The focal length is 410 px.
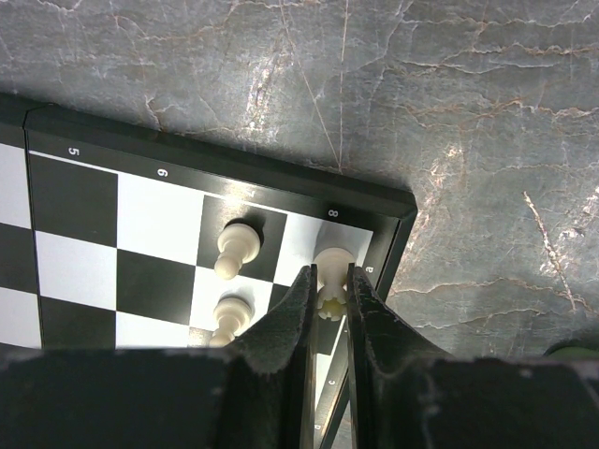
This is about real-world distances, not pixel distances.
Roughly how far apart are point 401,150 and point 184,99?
8.4 centimetres

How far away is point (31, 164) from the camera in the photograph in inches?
6.12

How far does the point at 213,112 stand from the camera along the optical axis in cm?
15.6

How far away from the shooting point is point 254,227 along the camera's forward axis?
0.514 feet

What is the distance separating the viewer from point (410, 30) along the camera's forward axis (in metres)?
0.136

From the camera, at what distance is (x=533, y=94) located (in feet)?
0.457

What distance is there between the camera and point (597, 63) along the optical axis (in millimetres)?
132

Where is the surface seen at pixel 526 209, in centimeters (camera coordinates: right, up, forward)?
(9.3, 0.6, 15.8)

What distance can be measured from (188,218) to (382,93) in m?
0.086

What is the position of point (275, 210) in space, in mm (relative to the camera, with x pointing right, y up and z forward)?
(-9, 5, 153)

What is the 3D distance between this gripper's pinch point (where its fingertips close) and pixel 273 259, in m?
0.027

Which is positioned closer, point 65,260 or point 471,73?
point 471,73

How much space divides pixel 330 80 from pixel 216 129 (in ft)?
0.156

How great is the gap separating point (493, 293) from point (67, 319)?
19.0cm

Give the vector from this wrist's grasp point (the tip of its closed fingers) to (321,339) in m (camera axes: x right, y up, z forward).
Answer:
(-0.003, -0.031, 0.028)

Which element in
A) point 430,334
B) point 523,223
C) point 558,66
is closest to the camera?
point 558,66

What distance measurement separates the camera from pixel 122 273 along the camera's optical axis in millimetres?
172

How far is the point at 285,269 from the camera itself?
0.163 metres

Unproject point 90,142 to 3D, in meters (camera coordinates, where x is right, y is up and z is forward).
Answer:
(-0.073, 0.029, 0.150)

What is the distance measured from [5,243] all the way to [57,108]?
0.195 ft

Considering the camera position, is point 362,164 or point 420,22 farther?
point 362,164

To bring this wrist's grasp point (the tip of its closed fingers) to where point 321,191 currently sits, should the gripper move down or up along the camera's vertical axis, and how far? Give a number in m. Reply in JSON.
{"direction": "up", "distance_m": 0.031}

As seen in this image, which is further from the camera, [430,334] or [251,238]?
[430,334]

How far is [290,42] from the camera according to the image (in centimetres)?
14.2

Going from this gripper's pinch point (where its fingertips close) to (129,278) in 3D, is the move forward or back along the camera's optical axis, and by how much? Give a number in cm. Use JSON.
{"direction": "forward", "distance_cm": 2.4}

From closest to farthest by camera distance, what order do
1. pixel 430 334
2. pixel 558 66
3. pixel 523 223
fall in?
pixel 558 66 → pixel 523 223 → pixel 430 334

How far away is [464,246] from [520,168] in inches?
1.54
